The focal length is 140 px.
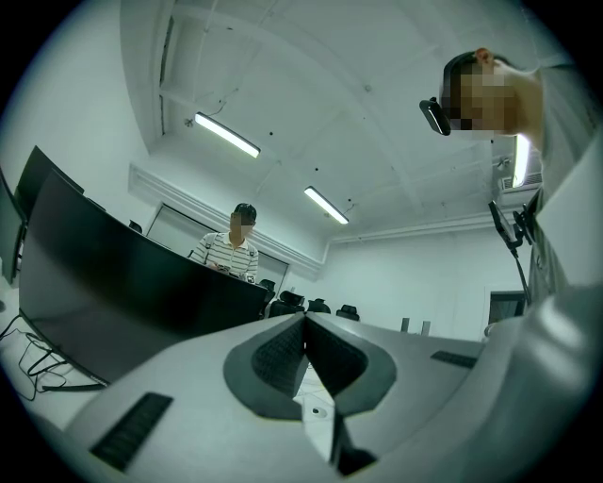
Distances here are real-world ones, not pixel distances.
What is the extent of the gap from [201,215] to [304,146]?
8.290ft

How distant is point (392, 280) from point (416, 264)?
59.3 centimetres

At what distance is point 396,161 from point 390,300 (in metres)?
2.533

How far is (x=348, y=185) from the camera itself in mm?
2769

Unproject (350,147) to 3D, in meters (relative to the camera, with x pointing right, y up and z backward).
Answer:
(0.790, 1.532, -2.004)

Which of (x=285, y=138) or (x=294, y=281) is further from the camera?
(x=294, y=281)

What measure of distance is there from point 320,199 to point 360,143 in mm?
1153

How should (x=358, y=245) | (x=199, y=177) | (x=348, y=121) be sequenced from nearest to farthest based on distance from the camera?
(x=348, y=121) < (x=199, y=177) < (x=358, y=245)

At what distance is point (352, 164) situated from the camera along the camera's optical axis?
2.292 meters

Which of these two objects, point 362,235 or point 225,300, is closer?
point 225,300

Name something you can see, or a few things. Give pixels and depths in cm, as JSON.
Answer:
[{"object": "striped shirt", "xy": [232, 252], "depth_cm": 97.5}]

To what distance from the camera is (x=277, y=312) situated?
69.20 inches

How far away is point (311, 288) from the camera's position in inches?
165.37

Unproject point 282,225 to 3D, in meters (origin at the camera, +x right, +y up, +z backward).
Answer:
(-0.513, 0.404, -3.585)

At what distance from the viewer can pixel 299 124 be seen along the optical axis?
1.866 m

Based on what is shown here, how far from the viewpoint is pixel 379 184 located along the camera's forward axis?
246.3 centimetres

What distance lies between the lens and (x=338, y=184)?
2825mm

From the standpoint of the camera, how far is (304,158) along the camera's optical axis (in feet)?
8.131
